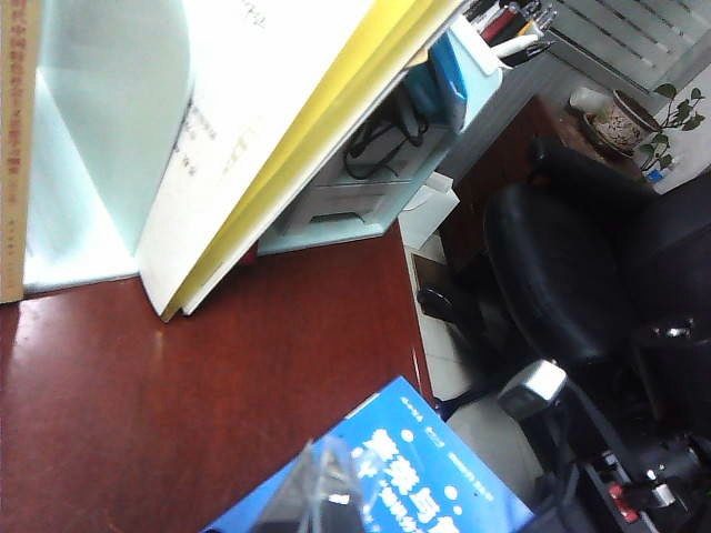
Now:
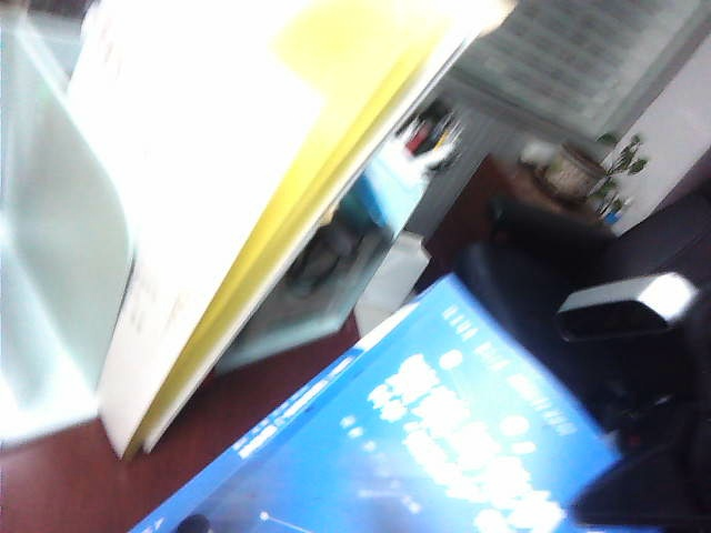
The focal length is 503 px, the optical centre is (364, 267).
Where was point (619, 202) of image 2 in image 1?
[668, 158]
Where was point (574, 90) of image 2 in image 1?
[638, 33]
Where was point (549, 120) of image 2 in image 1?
[606, 63]
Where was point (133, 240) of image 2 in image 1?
[194, 68]
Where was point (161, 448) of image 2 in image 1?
[200, 314]
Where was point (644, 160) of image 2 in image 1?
[702, 116]
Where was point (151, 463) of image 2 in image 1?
[189, 329]
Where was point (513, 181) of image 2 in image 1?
[560, 124]
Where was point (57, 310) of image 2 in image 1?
[98, 159]
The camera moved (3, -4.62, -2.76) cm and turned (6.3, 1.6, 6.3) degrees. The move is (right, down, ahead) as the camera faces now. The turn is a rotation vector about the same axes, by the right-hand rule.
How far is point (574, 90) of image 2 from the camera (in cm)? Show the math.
In image 1: (638, 33)
Lens distortion: small
With the camera's turn undone = (638, 33) rotated by (-6.3, -1.6, -6.3) degrees = (586, 74)
Shift in y = 74 - 90 = -16 px
Pixels from centre = 74 - 267 = -193 px
Depth = (focal length · move down - pixels from centre · move ahead) / shift = (503 · (-4.62) - (-193) · (-2.76)) / (-16) = (-2323.86 - 532.68) / (-16) = -2856.54 / (-16) = 178.5 cm
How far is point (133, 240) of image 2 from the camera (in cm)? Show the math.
In image 1: (194, 68)
Lens distortion: small
With the camera's turn undone = (194, 68) rotated by (-6.3, -1.6, -6.3) degrees = (167, 148)
Shift in y = 148 - 240 = -92 px
Pixels from centre = 148 - 267 = -119 px
Depth = (focal length · move down - pixels from centre · move ahead) / shift = (503 · (-4.62) - (-119) · (-2.76)) / (-92) = (-2323.86 - 328.44) / (-92) = -2652.3 / (-92) = 28.8 cm
